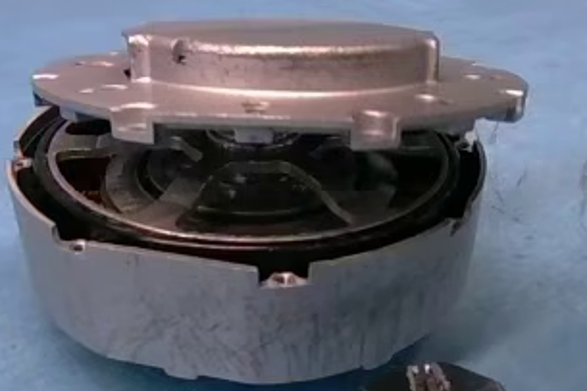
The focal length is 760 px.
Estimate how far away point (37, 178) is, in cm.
12.8
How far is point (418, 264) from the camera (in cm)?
13.0
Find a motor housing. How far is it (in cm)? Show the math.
Location: (247, 284)
Edge pixels: (11, 193), (480, 209)
Size in the image = sqrt((480 - 11)**2 + (209 - 193)**2) = 469 px
Physical size ~ 8.0 cm
Distance = focal length * physical size / size in the image = 760 * 8.0 / 469 = 13.0 cm
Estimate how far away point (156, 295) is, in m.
0.125
